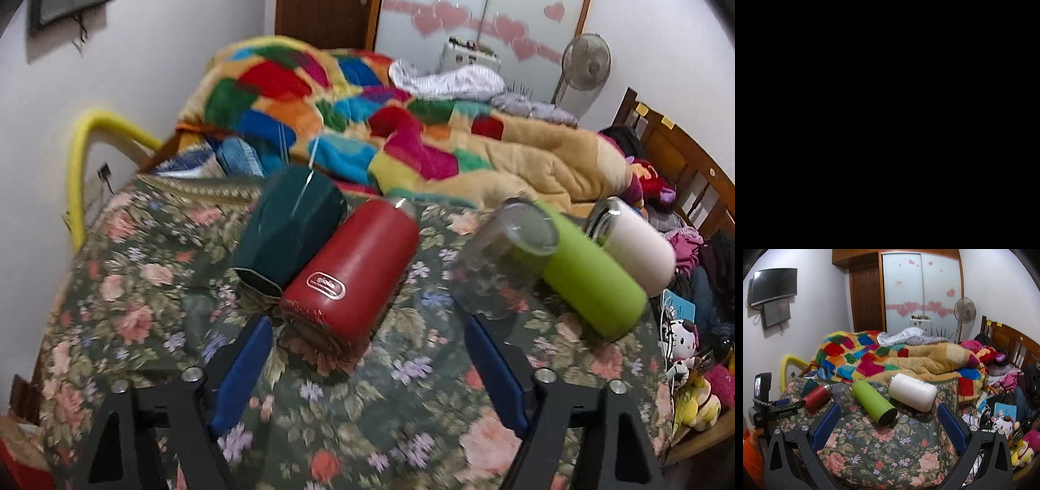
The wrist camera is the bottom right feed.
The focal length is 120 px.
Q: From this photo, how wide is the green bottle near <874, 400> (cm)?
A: 6.1
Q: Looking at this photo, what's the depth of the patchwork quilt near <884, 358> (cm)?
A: 79.3
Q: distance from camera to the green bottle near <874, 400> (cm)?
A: 30.5
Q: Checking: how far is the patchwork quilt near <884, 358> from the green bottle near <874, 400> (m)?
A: 0.517
